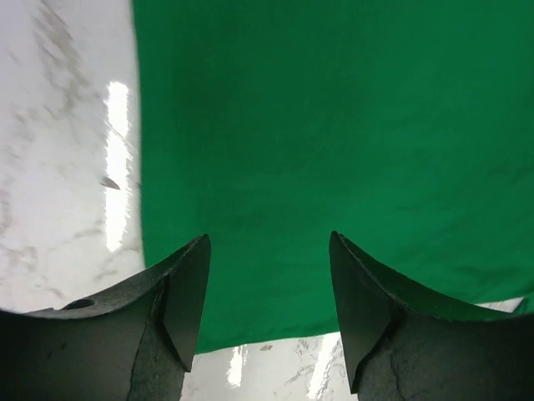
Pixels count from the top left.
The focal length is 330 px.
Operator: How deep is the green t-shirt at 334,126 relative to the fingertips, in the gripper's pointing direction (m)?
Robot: 0.101 m
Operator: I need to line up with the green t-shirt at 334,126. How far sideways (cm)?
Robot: right: 4.5 cm
